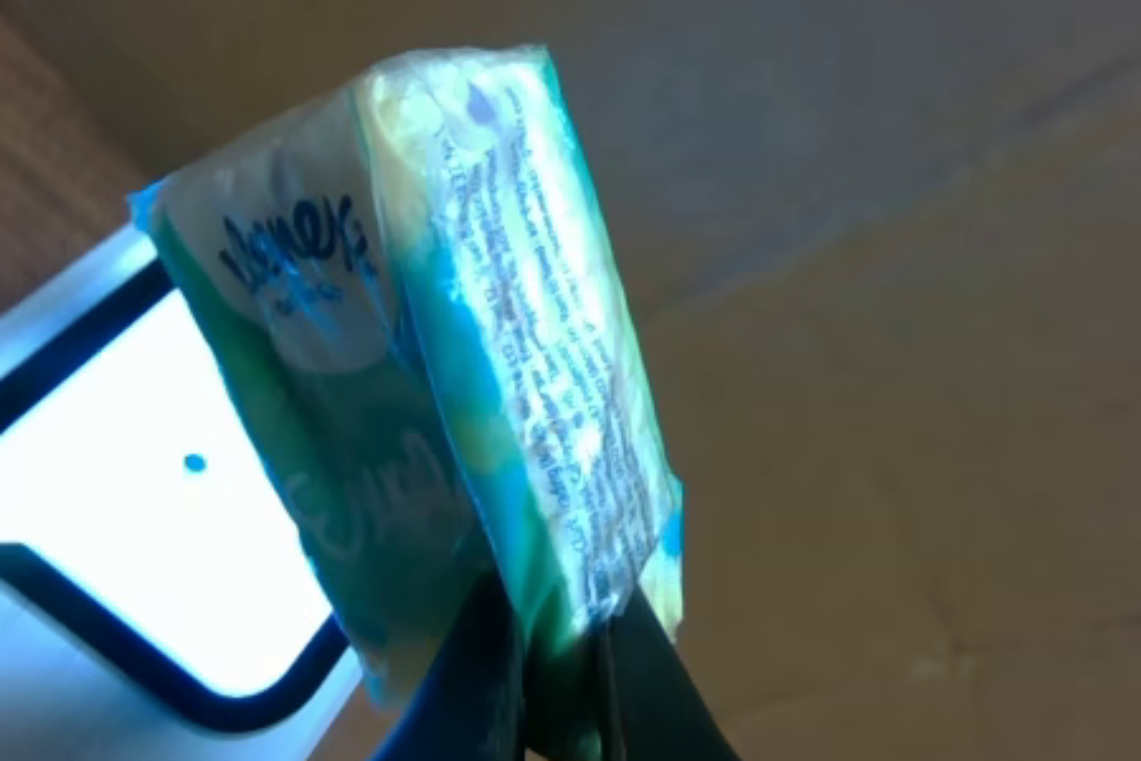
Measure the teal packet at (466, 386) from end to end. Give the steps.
Actual span ≈ 5.4 cm
Edge pixels: (322, 100), (588, 627)
Span in the image = sqrt((588 - 322)^2 + (627 - 100)^2) = 590 px
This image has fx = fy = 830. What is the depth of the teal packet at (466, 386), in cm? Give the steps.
Depth = focal length * actual span / span in the image = 830 * 5.4 / 590 = 7.6 cm
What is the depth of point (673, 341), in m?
0.235
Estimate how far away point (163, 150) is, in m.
0.252
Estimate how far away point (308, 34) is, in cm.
22.6
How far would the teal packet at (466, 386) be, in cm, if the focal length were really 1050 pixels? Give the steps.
Depth = focal length * actual span / span in the image = 1050 * 5.4 / 590 = 9.6 cm
